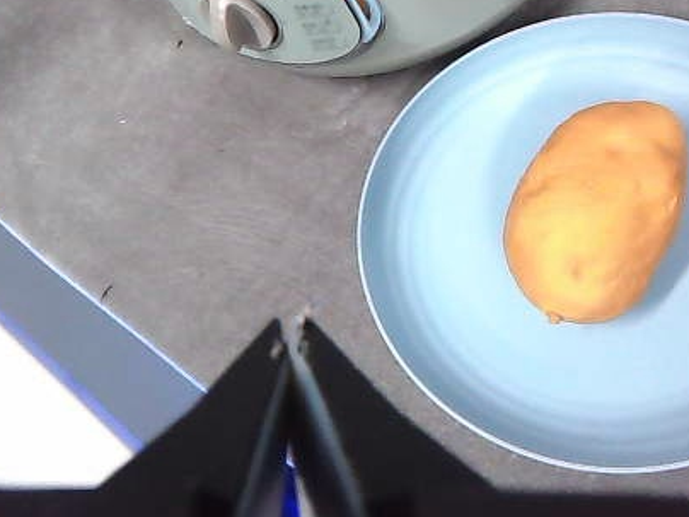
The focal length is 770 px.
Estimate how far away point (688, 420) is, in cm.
29.5
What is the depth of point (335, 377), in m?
0.107
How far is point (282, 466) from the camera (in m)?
0.117
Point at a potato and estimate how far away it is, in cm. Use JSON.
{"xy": [597, 200], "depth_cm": 28.7}
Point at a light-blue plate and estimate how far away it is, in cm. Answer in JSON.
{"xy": [674, 384], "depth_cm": 30.5}
